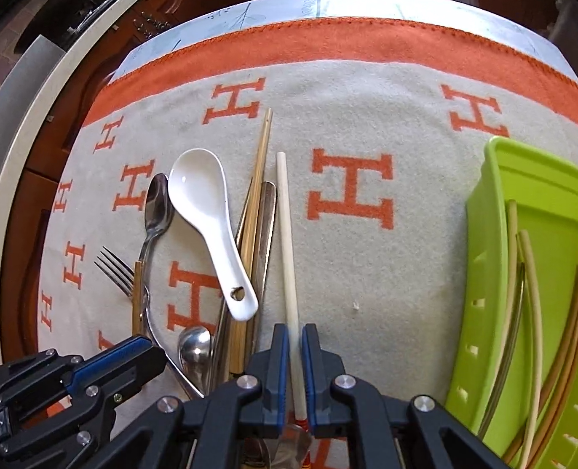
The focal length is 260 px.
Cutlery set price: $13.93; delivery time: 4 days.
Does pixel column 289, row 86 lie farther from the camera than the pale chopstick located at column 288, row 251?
Yep
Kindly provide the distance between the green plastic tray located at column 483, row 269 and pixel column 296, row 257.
9.3 centimetres
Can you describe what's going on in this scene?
A robot gripper with black and blue parts reaches over a pile of spoons, a fork and chopsticks. They lie on a pale grey cloth with an orange border and orange H-shaped letters. A green plastic container holding more sticks sits on the right.
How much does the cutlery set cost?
$13.93
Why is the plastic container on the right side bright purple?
It's actually lime green.
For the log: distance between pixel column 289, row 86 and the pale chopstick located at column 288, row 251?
12.2 centimetres
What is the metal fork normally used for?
It is normally used for picking up and eating food.
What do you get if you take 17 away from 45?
28
